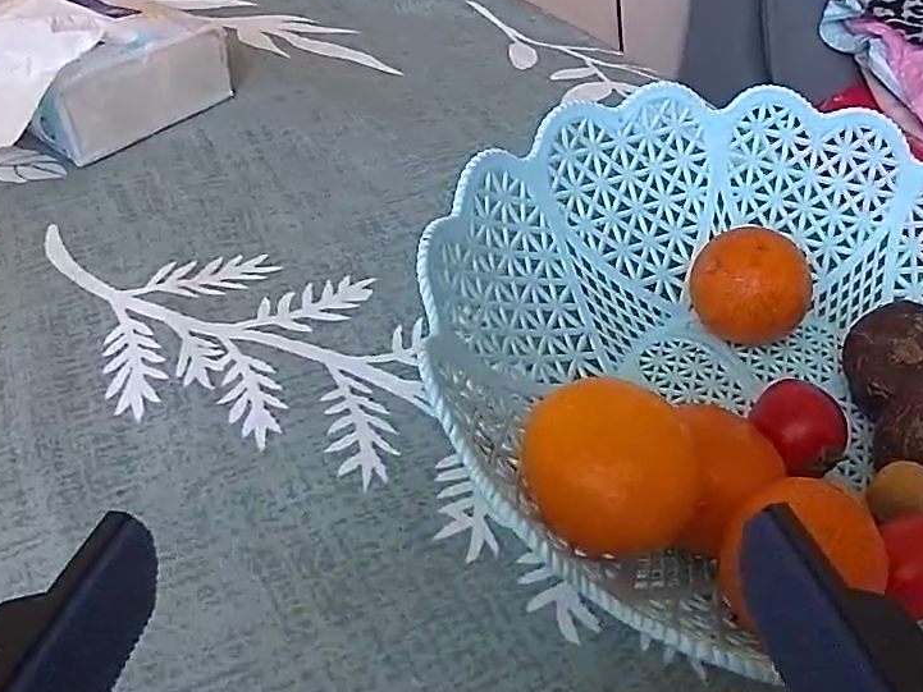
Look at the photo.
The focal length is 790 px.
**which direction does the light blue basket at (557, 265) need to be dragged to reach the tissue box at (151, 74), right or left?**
left

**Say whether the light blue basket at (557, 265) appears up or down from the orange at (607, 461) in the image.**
up

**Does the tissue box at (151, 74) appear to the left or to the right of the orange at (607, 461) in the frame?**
left

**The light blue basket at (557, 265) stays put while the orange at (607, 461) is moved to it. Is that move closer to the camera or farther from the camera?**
farther

